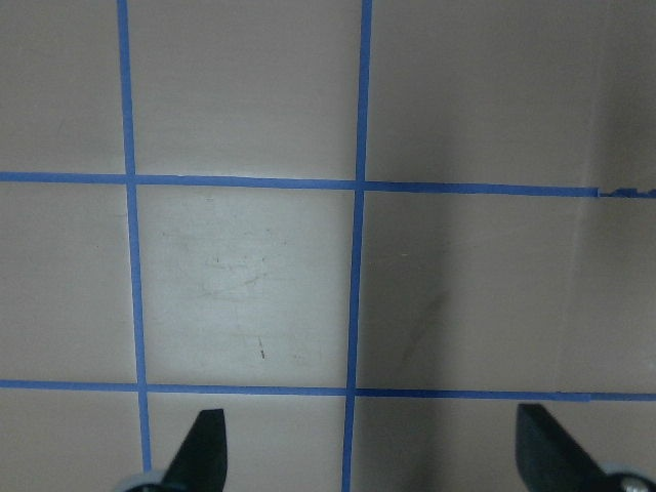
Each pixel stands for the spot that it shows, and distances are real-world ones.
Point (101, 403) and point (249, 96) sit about 38.7 cm from each other.
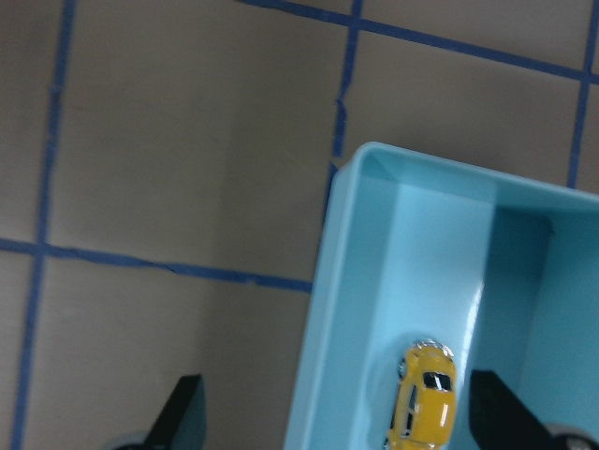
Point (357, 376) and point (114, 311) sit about 22.5 cm from each other.
